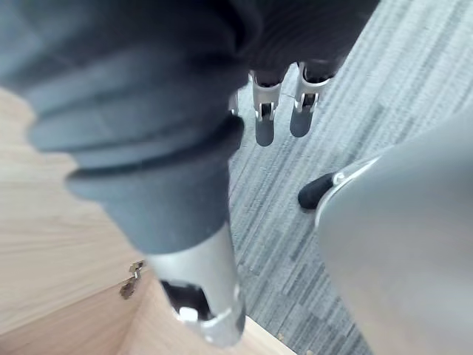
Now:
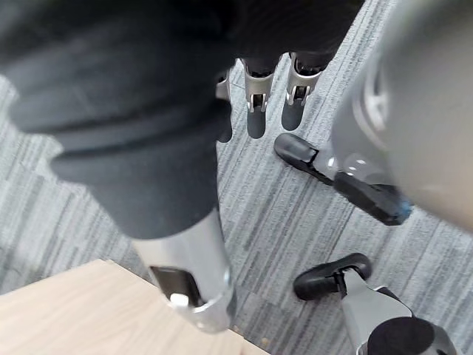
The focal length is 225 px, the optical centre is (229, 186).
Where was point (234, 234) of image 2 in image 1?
[281, 244]
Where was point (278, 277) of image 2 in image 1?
[326, 292]
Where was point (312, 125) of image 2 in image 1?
[372, 137]
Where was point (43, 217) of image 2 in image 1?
hidden
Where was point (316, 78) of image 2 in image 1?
moved
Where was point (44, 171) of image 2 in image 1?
hidden
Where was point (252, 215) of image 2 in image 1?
[301, 227]
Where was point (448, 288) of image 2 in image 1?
out of view
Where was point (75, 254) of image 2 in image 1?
hidden
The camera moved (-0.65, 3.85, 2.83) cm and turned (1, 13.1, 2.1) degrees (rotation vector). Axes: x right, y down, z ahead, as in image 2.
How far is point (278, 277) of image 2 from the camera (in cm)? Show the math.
Match in image 1: (326, 292)
Lens distortion: small
Corrected for the turn = (326, 292) rotated by (-1, -13.1, -2.1) degrees = (274, 287)
Shift in y = 287 - 277 = 10 px
Pixels from centre = 287 - 186 = 101 px
Depth = (focal length · move down - pixels from centre · move ahead) / shift = (225 · 3.85 - 101 · 2.83) / 10 = (866.25 - 285.83) / 10 = 580.42 / 10 = 58.0 cm
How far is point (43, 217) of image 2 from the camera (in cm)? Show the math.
Match in image 1: hidden, so can't triangulate
Depth by eye ≈ 68.6 cm
